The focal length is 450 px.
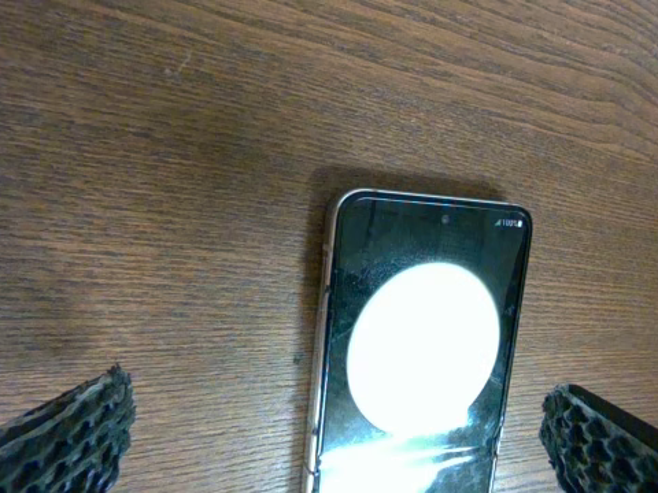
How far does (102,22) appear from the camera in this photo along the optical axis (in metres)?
0.102

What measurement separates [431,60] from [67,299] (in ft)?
0.387

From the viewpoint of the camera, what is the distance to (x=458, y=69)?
13.7 cm

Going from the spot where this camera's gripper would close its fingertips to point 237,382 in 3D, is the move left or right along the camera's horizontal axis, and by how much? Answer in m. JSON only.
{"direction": "left", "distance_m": 0.028}

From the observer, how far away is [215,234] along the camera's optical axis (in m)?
0.117

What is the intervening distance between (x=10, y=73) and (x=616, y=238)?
0.203m

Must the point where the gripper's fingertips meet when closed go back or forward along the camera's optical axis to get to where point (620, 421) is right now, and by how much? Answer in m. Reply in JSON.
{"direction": "back", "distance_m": 0.020}

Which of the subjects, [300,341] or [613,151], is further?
[613,151]

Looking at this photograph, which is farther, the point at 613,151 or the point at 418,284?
the point at 613,151

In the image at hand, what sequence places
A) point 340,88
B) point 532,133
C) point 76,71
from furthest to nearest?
point 532,133
point 340,88
point 76,71

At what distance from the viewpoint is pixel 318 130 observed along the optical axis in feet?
0.404

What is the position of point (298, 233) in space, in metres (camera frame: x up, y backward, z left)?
(0.004, -0.125, 0.008)

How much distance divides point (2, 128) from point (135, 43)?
0.034 m

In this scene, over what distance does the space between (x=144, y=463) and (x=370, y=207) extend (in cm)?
9.0

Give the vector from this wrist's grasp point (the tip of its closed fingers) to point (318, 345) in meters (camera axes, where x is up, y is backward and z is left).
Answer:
(0.006, -0.032, 0.006)

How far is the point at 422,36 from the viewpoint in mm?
131

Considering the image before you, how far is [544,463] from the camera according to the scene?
176 millimetres

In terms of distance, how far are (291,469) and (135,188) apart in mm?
92

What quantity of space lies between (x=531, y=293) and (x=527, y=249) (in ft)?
0.080

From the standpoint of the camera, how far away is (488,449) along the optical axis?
152 millimetres

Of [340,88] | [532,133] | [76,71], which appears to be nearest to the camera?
[76,71]

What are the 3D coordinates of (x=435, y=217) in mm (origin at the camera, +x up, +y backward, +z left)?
(9, -129, -31)

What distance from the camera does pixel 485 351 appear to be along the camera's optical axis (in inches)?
5.70

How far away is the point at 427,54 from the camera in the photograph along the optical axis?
0.435ft

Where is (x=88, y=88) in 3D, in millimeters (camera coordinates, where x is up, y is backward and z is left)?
(36, -102, 54)

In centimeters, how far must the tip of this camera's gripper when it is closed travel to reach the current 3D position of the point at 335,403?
3.6

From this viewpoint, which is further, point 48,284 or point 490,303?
point 490,303
